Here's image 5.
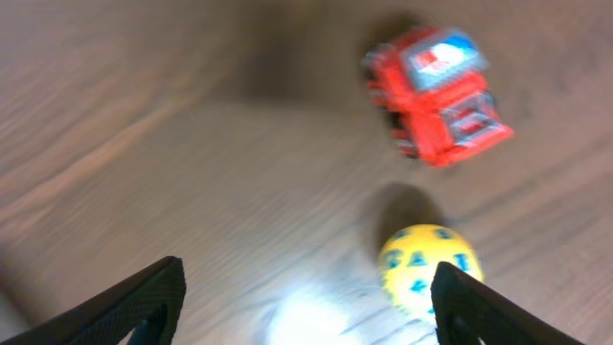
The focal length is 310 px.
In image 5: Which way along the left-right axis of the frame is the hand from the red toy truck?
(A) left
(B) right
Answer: (A) left
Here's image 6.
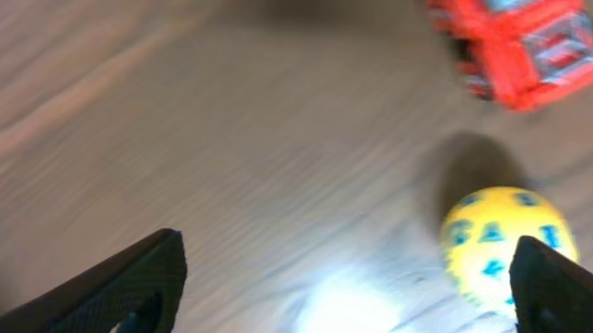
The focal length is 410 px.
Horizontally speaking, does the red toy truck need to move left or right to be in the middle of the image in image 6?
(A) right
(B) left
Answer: (B) left
